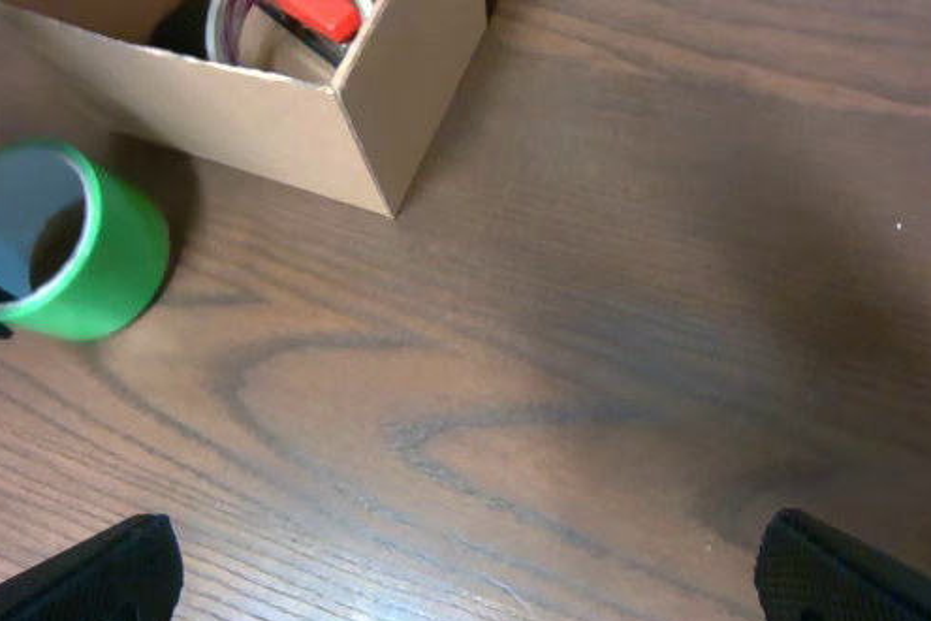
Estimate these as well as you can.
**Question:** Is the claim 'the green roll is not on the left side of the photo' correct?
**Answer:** no

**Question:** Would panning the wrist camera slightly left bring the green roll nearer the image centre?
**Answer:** yes

